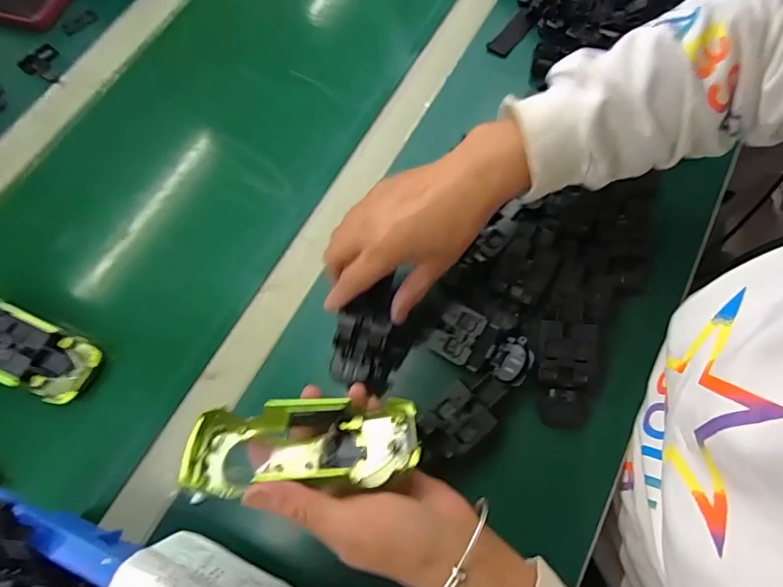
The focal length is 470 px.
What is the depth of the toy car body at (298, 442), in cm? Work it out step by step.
Edge pixels: (183, 453), (419, 439)
Actual size ≈ 14.7 cm
Size in the image = sqrt((419 - 183)^2 + (453 - 439)^2) = 236 px
Depth = focal length * actual size / size in the image = 470 * 14.7 / 236 = 29.3 cm
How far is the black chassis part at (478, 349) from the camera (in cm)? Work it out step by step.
Edge pixels: (438, 323), (529, 371)
Actual size ≈ 8.3 cm
Size in the image = sqrt((529 - 438)^2 + (371 - 323)^2) = 103 px
Depth = focal length * actual size / size in the image = 470 * 8.3 / 103 = 37.9 cm
